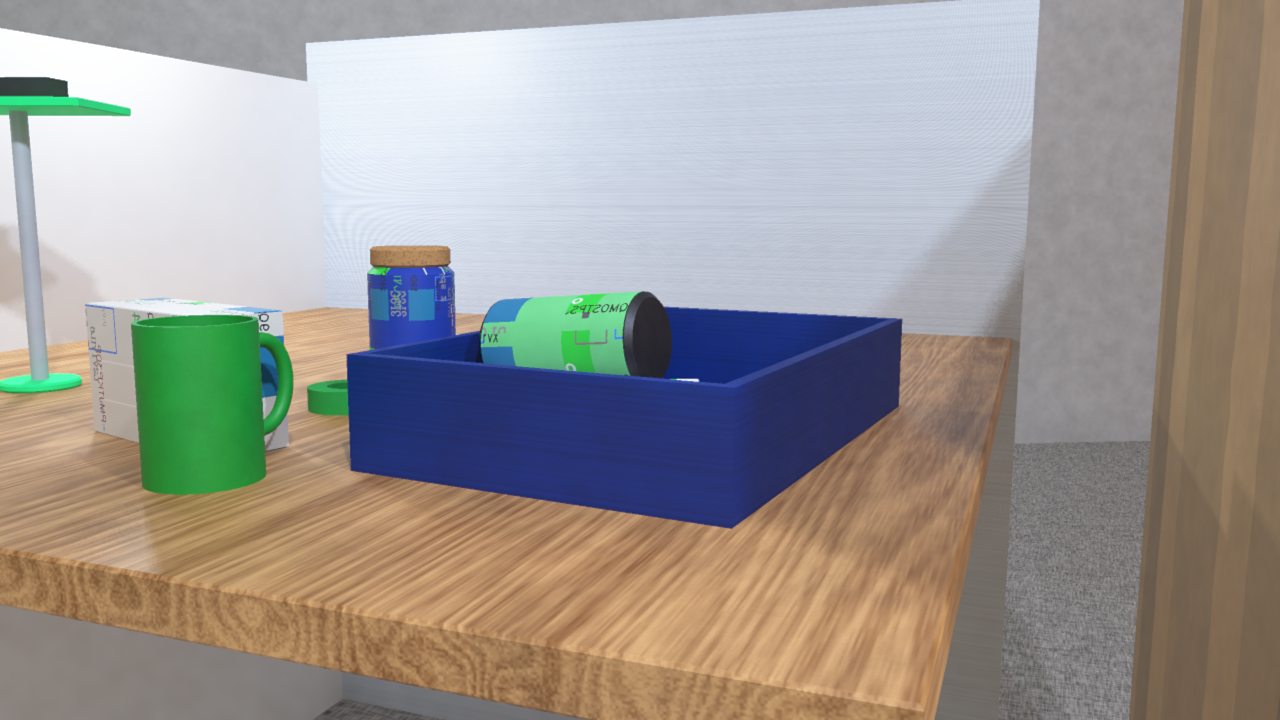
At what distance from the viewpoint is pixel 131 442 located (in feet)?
2.41

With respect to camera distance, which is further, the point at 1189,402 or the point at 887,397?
the point at 1189,402

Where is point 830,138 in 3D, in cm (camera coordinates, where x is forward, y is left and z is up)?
(139.1, -25.6, 29.8)

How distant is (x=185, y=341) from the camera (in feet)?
1.93

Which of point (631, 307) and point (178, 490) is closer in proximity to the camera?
point (178, 490)

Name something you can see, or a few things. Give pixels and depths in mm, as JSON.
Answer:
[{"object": "mug", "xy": [204, 401], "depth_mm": 597}]

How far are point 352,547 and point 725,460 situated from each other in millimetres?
193

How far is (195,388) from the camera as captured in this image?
1.949 feet

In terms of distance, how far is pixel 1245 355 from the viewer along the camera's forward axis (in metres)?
0.76

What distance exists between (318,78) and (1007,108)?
1059 mm

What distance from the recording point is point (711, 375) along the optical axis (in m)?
0.94

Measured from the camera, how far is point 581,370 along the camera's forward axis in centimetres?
68.5

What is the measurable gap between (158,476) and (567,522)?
248 mm

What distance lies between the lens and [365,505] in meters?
0.58

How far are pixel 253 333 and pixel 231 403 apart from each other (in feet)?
0.15

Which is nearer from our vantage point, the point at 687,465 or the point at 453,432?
the point at 687,465

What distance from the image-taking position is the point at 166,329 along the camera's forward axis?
587 millimetres

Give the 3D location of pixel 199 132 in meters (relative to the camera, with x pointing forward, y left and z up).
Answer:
(1.445, 0.616, 0.318)
